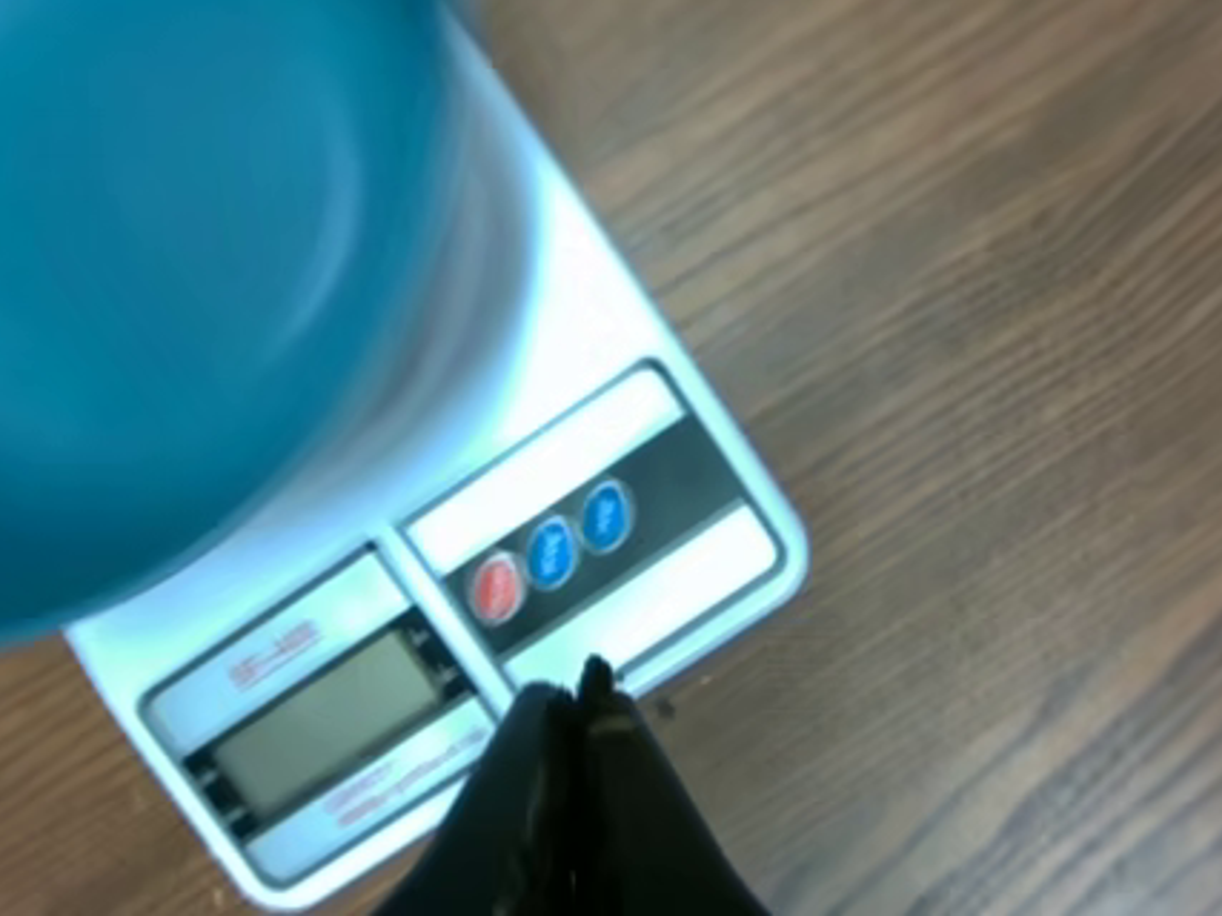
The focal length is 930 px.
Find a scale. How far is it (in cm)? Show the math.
Location: (536, 525)
Edges: (91, 678), (645, 297)
Size in pixels = √((645 - 91)² + (678 - 297)²) = 672 px
Actual size ≈ 15.3 cm
Distance from the camera = focal length · actual size / size in pixels = 930 · 15.3 / 672 = 21.2 cm
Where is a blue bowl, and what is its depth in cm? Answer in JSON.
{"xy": [58, 104], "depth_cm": 19.8}
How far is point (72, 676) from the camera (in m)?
0.234
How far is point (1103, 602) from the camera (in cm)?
21.4
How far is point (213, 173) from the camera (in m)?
0.197
